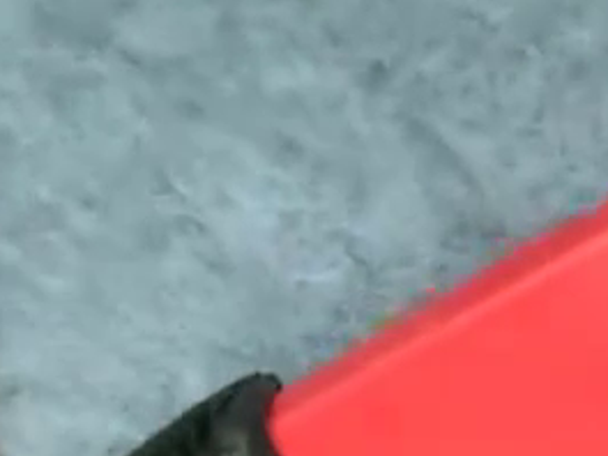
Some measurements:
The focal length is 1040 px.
> How much more depth does the surface at (148, 388) have than the red triangle at (574, 429)?
~3.7 cm
> How much more depth does the surface at (376, 127) have than the surface at (563, 445)?
~2.0 cm
> The surface at (206, 143): less than 9 cm from camera? Return a boolean.
false
> Estimate how far from the lens the surface at (282, 155) is.
~12.7 cm
> Say how far the surface at (411, 26) is from the red triangle at (574, 429).
~4.9 cm
